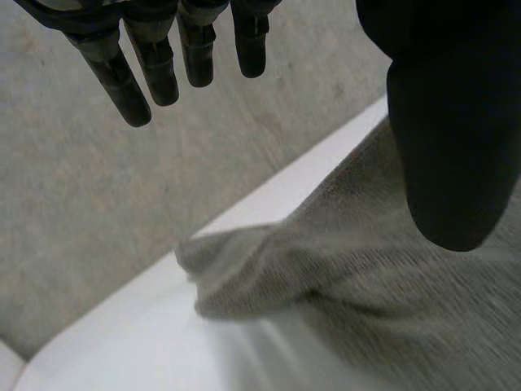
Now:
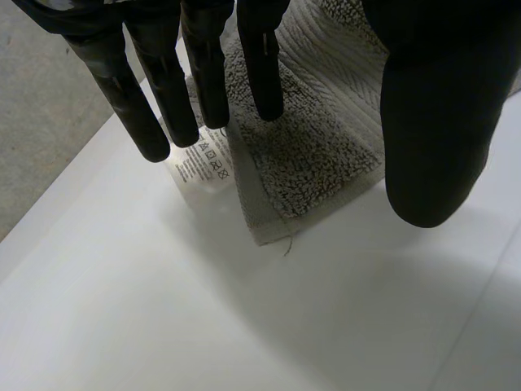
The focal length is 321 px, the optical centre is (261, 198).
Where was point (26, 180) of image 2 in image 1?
[104, 281]
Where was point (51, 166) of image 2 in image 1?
[126, 273]
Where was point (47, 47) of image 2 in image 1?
[154, 187]
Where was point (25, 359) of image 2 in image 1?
out of view
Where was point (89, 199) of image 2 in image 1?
[137, 330]
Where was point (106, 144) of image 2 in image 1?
[169, 274]
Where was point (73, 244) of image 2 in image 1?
[109, 376]
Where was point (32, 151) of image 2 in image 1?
[116, 259]
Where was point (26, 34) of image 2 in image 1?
[143, 177]
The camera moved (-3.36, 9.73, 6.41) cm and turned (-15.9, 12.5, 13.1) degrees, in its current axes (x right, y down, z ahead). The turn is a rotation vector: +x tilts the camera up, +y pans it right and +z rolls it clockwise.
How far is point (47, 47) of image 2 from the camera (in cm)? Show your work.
Same point in image 1: (154, 187)
Lens distortion: small
Corrected for the turn = (154, 187) rotated by (15.9, -12.5, -13.1) degrees = (52, 127)
Disparity in y = 127 - 47 = 80 px
Pixels from centre = 127 - 198 = -71 px
Depth = (focal length · move down - pixels from centre · move ahead) / disparity = (321 · 9.73 - (-71) · 6.41) / 80 = (3123.33 - (-455.11)) / 80 = 3578.44 / 80 = 44.7 cm
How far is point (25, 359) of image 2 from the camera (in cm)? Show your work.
Same point in image 1: out of view, so can't triangulate
Depth by eye ≈ 22.0 cm
